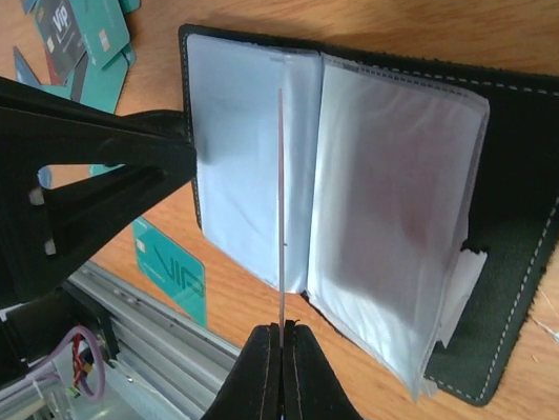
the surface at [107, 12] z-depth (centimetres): 22
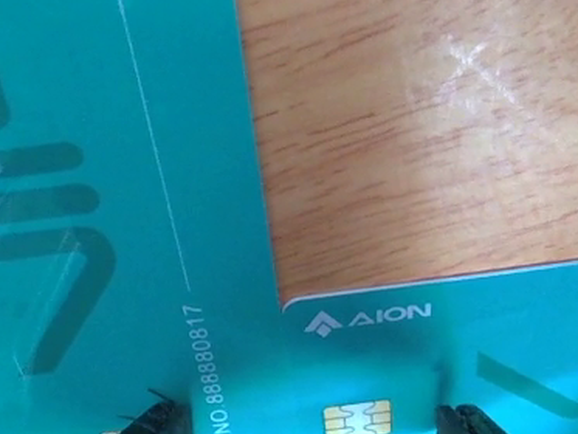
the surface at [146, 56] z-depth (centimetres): 7
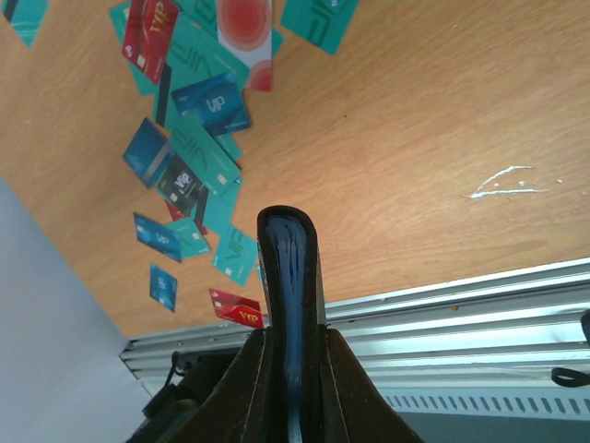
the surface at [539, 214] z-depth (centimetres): 27
